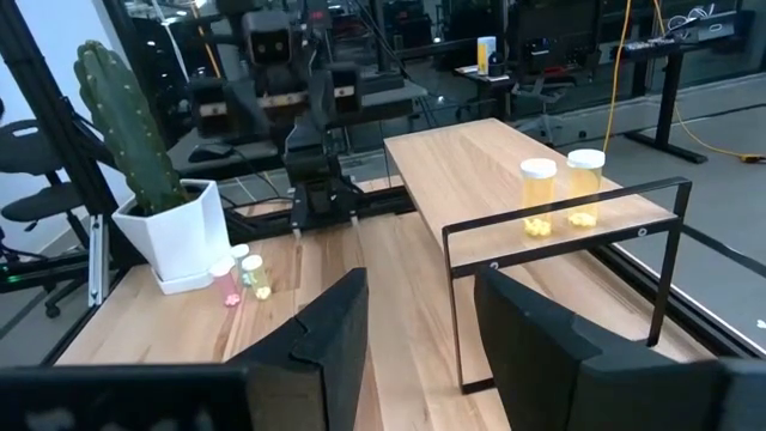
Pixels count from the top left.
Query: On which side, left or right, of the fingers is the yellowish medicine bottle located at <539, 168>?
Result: right
